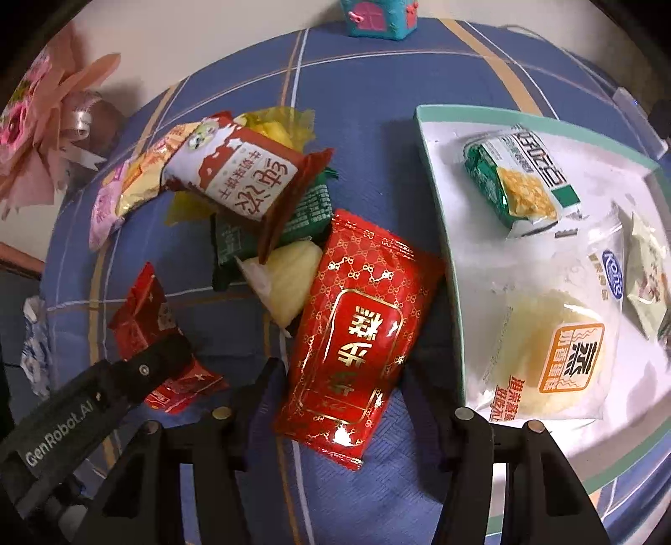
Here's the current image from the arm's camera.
(1) From this photo, how wide is the red-and-gold packet near 373,286 in centimeters? Leave out the unit.
Solution: 4.8
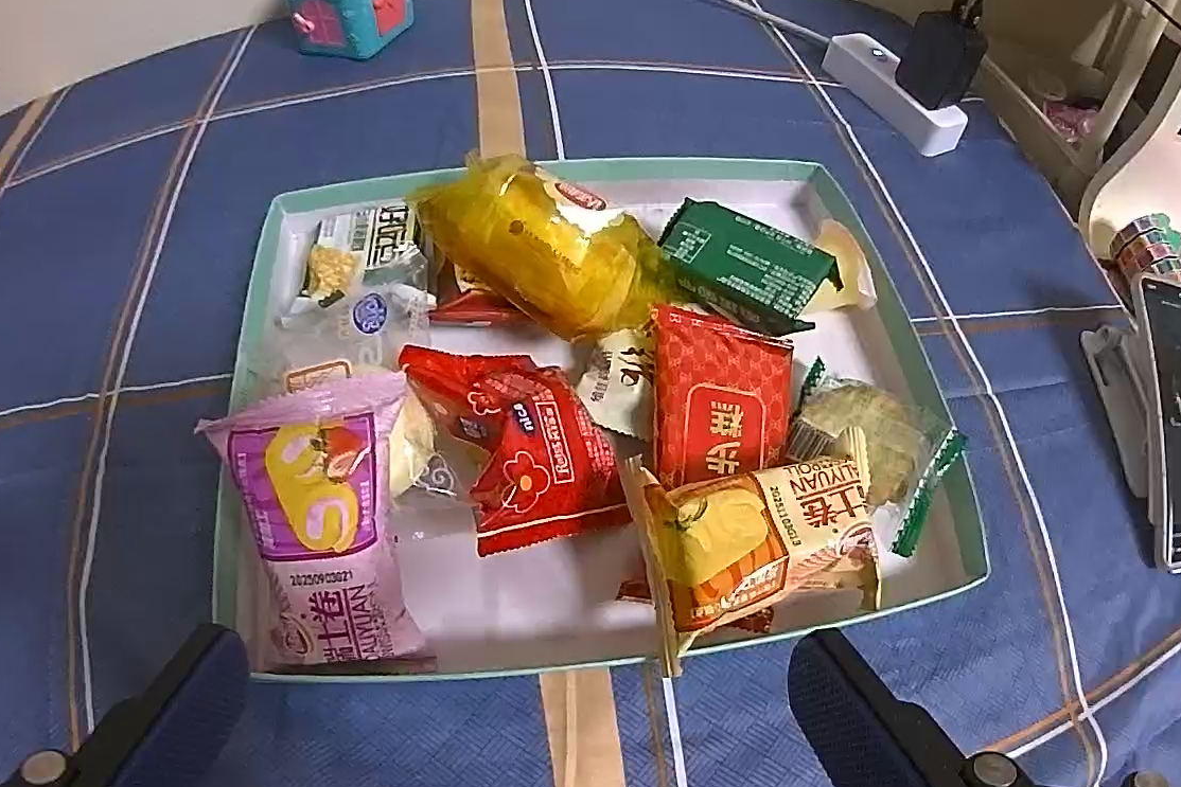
(2) From this photo, how wide is the yellow packet near 540,238 in centimeters? Leave out the unit.
Solution: 5.1
